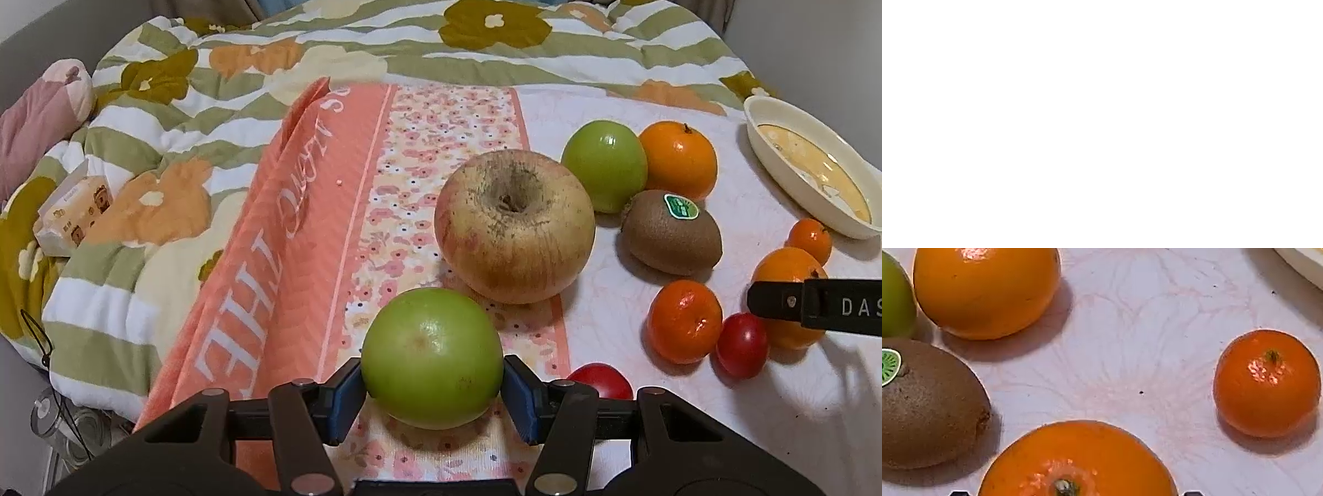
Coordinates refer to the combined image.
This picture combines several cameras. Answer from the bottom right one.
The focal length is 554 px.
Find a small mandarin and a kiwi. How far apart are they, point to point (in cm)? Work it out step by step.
Small mandarin: at (1268, 384), depth ≈ 16.6 cm
Kiwi: at (905, 406), depth ≈ 17.8 cm
Gap in the image plane ≈ 11.7 cm
Depth gap = 17.8 - 16.6 = 1.2 cm
Distance = √(gap in the image plane² + depth gap²) = √(11.7² + 1.2²) = 11.8 cm
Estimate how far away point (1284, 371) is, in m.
0.165
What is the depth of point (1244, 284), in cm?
22.9
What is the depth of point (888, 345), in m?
0.191
